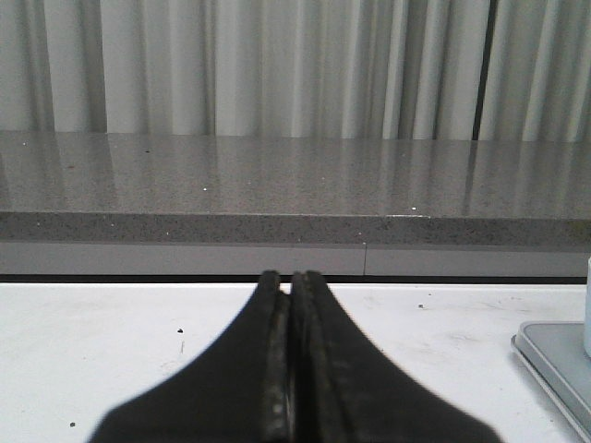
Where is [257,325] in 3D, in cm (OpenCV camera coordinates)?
(-0.8, 2.5, 9.0)

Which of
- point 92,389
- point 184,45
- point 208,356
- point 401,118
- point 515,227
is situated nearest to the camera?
point 208,356

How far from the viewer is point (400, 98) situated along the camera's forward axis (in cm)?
117.1

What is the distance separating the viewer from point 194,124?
1162 mm

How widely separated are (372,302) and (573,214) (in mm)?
295

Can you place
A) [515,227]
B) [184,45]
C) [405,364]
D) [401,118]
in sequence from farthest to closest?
[401,118]
[184,45]
[515,227]
[405,364]

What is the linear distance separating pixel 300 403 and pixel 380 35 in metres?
1.15

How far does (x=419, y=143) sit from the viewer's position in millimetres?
1120

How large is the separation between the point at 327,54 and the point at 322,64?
0.082 ft

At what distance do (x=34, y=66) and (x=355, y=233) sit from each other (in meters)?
0.98

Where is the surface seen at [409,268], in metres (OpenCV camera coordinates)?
(0.152, 0.090, 0.611)

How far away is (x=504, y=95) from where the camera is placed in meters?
1.18

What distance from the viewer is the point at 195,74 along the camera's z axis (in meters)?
1.13

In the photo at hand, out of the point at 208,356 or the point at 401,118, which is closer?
the point at 208,356

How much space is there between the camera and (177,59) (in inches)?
43.30

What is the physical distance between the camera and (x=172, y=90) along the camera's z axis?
1.12 m

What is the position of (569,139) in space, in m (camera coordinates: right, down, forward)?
(0.718, -0.161, 1.201)

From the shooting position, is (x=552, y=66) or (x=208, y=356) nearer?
(x=208, y=356)

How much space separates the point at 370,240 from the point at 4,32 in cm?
102.7

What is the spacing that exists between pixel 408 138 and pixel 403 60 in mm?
204

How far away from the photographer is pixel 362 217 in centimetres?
57.6

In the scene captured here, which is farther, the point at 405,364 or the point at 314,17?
the point at 314,17

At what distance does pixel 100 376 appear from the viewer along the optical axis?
0.42 metres
